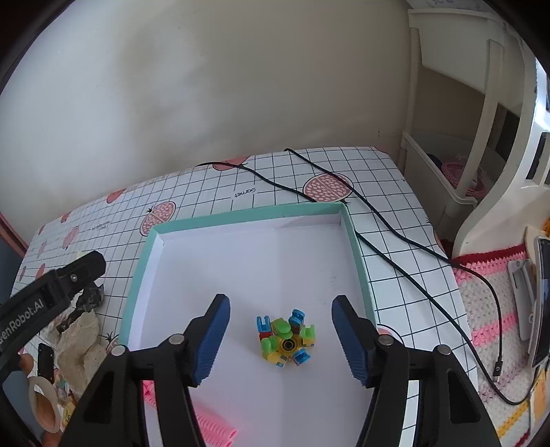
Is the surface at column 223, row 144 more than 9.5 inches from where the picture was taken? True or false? true
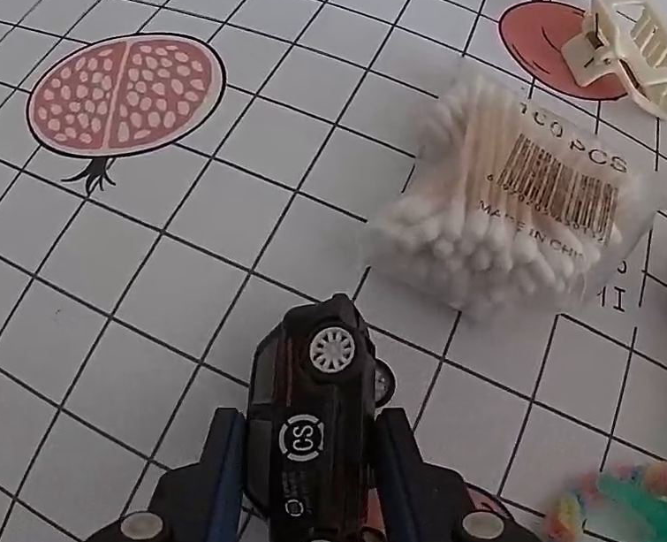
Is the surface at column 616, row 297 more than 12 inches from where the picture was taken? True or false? false
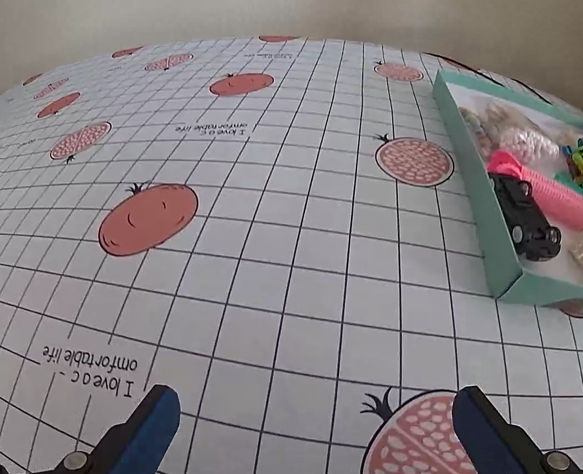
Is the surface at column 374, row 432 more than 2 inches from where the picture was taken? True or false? true
